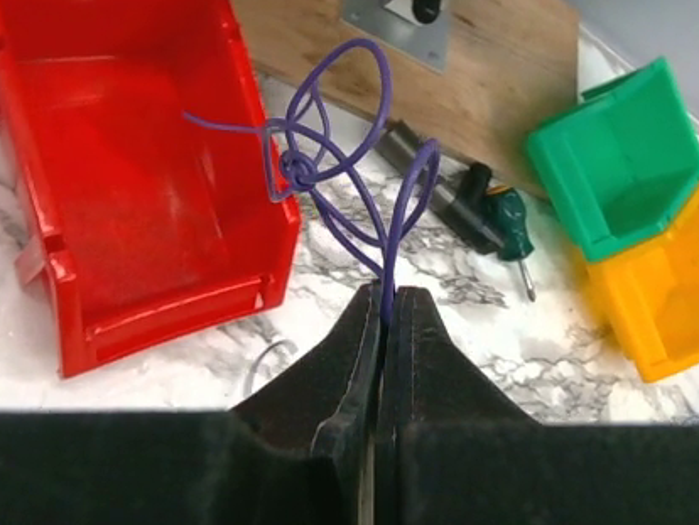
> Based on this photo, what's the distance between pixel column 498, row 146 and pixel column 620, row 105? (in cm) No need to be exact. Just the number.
17
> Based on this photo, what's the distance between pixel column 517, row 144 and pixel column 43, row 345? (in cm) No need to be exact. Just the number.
39
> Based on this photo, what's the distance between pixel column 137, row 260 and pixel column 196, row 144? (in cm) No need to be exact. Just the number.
8
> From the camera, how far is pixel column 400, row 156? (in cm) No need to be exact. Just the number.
47
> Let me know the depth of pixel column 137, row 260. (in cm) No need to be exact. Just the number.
38
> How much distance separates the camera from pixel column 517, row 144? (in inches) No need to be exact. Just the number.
22
